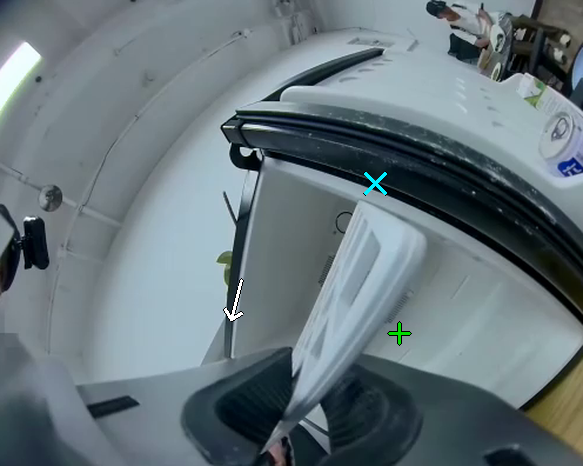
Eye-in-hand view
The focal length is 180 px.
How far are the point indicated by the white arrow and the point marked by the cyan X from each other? 29.3 centimetres.
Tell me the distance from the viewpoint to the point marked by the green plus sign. 30.5 centimetres.
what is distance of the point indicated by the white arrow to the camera 27.6 centimetres.
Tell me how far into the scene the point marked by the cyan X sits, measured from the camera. 13.1 centimetres.
